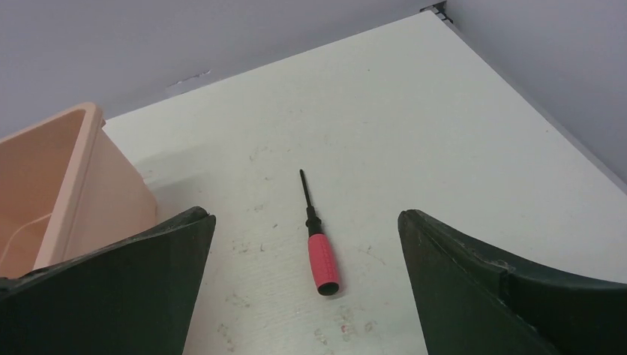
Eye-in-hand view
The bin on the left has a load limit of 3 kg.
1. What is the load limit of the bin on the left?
3 kg
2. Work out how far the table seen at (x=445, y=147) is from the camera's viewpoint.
34.9 centimeters
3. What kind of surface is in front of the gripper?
A white tabletop
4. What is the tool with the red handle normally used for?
It is used for turning screws to tighten or loosen them.
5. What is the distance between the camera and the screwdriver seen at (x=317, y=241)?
29.8 centimeters
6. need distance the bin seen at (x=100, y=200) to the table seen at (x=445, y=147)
33.7 centimeters
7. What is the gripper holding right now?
Nothing
